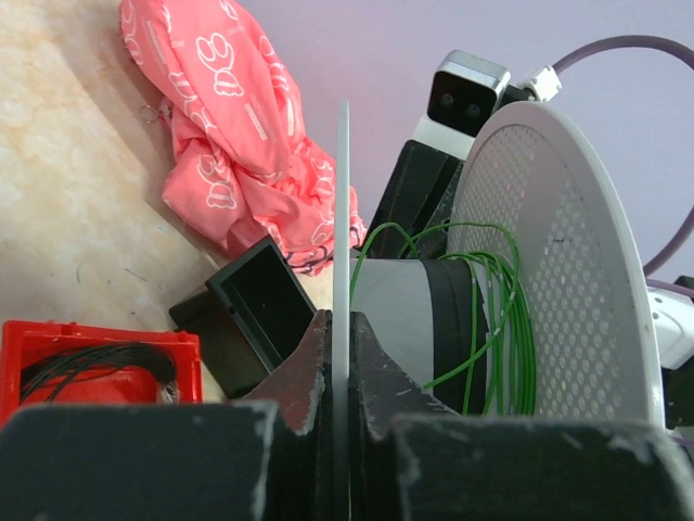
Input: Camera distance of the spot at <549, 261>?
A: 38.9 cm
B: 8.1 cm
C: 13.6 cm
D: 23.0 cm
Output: C: 13.6 cm
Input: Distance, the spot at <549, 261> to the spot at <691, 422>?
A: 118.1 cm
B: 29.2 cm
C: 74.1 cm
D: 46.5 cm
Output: D: 46.5 cm
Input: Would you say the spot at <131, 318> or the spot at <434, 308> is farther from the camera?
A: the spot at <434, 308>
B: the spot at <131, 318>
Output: B: the spot at <131, 318>
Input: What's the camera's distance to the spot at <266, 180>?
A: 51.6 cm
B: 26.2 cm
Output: A: 51.6 cm
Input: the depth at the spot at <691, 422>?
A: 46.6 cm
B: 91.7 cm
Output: A: 46.6 cm
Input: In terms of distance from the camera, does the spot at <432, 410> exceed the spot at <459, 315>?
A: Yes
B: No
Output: B: No
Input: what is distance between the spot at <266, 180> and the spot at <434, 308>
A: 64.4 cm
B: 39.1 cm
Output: B: 39.1 cm
